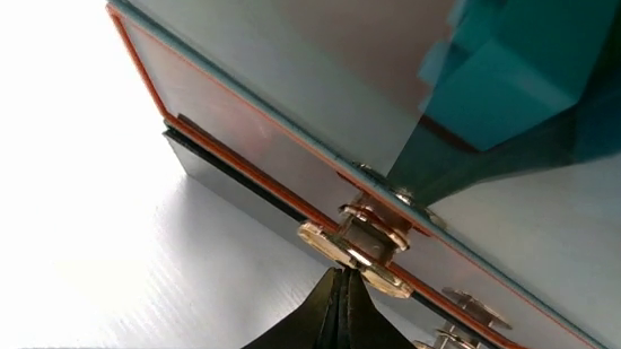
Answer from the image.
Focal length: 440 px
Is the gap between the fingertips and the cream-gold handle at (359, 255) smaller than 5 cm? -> yes
